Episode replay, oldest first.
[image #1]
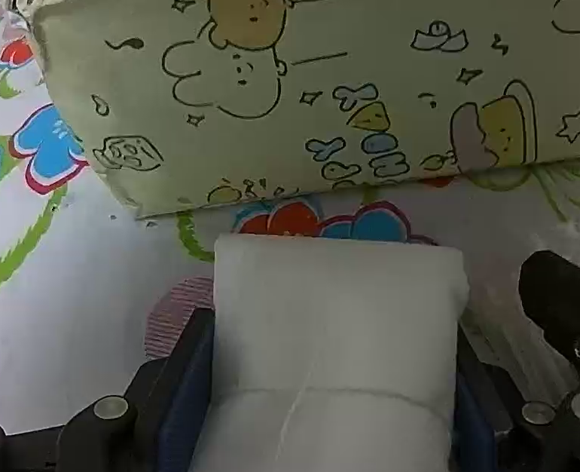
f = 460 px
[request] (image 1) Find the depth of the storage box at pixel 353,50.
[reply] 4.3 inches.
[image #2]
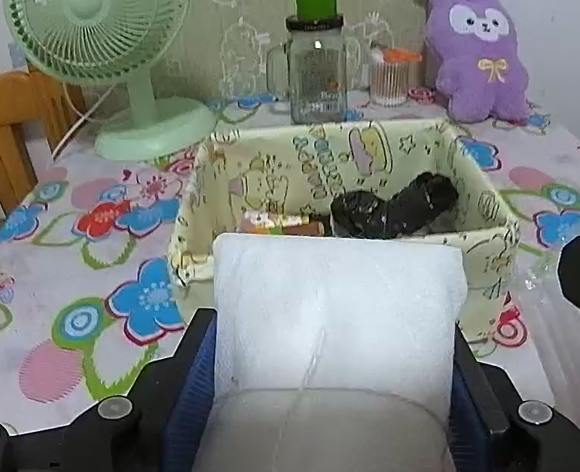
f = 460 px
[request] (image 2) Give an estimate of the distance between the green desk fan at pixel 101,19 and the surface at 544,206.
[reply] 19.3 inches.
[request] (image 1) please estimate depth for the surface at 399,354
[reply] 3.6 inches.
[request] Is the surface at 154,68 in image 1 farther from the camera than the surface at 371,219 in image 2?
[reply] No.
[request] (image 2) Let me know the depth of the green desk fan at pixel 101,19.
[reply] 16.2 inches.
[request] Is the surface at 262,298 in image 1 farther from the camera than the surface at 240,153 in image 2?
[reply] No.
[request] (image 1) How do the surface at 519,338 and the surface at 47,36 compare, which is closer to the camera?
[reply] The surface at 47,36.
